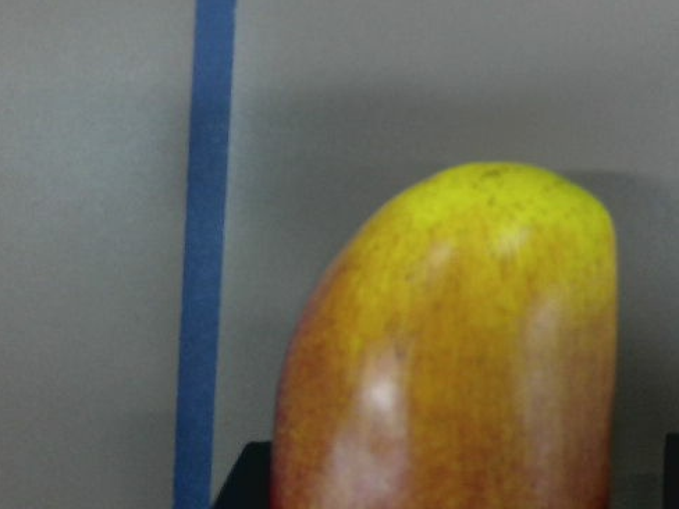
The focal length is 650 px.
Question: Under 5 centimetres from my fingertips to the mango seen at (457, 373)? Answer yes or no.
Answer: No.

